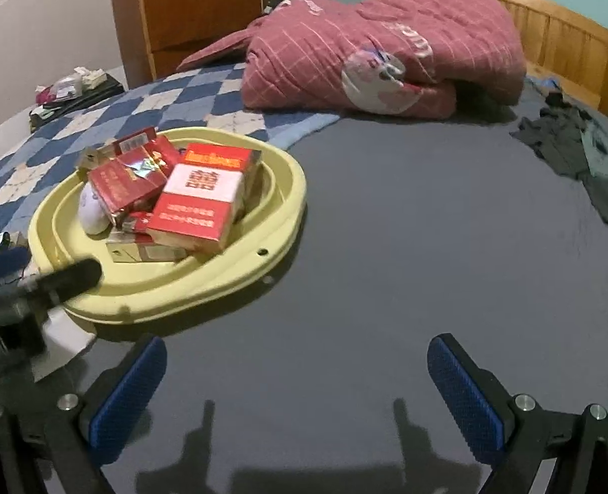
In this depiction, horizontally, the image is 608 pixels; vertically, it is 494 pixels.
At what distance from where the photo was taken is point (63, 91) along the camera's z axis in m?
0.963

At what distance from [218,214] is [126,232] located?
94 millimetres

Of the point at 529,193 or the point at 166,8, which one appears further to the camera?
the point at 166,8

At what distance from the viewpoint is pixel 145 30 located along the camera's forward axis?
1039 mm

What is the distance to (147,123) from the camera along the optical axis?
476mm

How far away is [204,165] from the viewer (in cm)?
21.7

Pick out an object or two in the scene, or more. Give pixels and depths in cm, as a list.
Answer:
- yellow basin (220,269): 19.1 cm
- dark grey sheet (401,269): 23.3 cm

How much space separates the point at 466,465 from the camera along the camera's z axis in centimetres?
12.2

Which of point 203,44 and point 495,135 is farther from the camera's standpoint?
point 203,44

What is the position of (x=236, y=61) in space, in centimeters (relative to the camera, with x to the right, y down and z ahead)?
(-20.2, -56.5, 80.4)

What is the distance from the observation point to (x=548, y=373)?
0.503 ft

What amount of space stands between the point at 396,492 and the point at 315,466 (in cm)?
4.6

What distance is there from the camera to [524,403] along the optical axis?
0.062 m

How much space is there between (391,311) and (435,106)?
392mm

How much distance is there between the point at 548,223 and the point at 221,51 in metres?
0.880

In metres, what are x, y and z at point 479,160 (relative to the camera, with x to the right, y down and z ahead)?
(0.245, -0.120, 0.369)

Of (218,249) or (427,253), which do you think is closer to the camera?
(218,249)

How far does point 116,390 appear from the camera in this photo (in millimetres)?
69
